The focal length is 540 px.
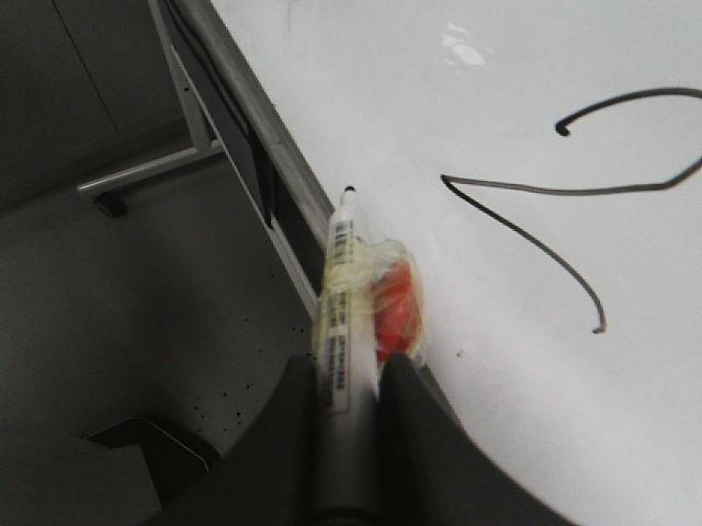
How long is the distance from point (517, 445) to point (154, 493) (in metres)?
0.756

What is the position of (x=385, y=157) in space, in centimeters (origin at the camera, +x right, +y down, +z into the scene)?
(1.6, -5.1, 28.9)

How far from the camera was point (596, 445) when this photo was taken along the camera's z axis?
0.222m

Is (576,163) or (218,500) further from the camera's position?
(576,163)

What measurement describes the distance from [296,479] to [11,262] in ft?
4.598

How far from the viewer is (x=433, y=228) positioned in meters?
0.270

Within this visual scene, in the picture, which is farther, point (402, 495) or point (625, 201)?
point (625, 201)

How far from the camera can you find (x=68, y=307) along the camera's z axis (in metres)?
1.198

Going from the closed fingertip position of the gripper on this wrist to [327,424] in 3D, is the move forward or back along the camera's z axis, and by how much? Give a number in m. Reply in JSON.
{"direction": "back", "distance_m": 0.018}

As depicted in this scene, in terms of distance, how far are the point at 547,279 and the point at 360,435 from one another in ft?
0.531

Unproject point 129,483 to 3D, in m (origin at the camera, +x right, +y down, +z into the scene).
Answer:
(-0.338, 0.349, 0.814)

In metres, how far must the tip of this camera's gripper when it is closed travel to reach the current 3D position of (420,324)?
0.036

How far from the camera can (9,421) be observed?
1.080 meters

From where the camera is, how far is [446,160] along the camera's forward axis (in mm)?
267

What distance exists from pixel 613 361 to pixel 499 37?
0.152m

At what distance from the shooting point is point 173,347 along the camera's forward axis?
46.05 inches

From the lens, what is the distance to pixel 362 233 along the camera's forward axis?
169mm

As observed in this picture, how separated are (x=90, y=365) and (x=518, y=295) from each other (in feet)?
3.677

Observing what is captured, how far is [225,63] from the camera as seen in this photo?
0.369m

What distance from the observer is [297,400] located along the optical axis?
92mm

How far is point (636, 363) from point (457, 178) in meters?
0.112

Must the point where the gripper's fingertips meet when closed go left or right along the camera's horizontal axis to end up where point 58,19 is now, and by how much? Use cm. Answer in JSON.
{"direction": "left", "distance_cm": 50.9}

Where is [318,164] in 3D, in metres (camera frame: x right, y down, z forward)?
(-0.022, -0.052, 0.320)

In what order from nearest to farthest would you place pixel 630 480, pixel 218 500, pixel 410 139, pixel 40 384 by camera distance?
1. pixel 218 500
2. pixel 630 480
3. pixel 410 139
4. pixel 40 384

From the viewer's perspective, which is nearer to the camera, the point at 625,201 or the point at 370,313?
the point at 370,313

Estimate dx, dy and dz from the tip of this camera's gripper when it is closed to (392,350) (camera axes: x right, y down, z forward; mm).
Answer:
(9, -6, 22)

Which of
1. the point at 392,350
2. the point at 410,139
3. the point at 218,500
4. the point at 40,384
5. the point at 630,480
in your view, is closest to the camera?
the point at 218,500
